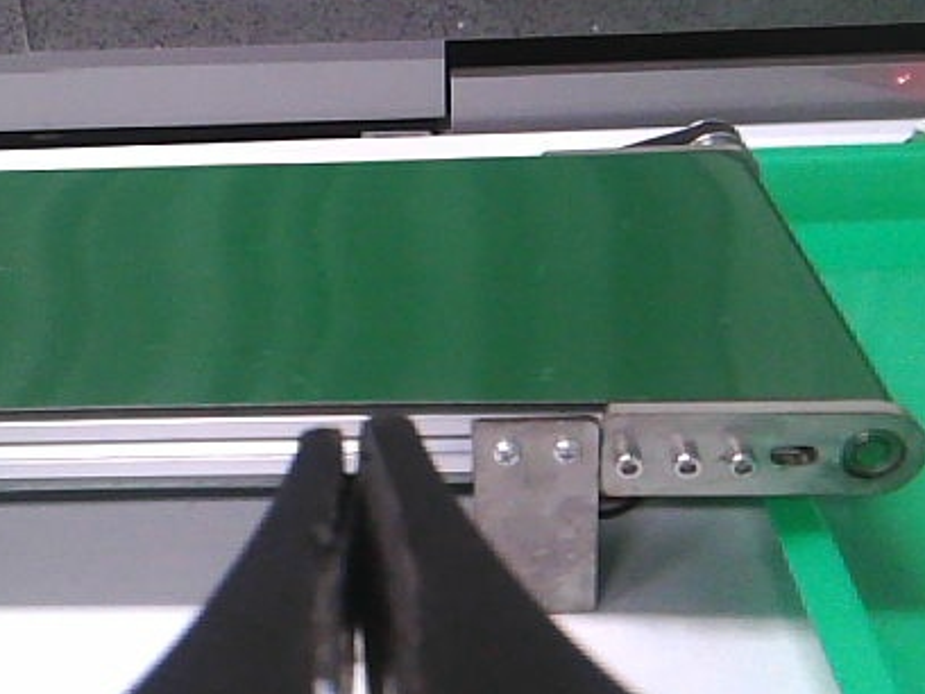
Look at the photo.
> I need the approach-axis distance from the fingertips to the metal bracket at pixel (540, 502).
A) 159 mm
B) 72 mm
A
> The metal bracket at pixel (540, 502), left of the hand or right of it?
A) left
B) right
B
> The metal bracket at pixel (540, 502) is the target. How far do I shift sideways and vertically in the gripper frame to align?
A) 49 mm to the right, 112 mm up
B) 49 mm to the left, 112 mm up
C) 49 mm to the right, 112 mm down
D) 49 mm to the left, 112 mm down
C
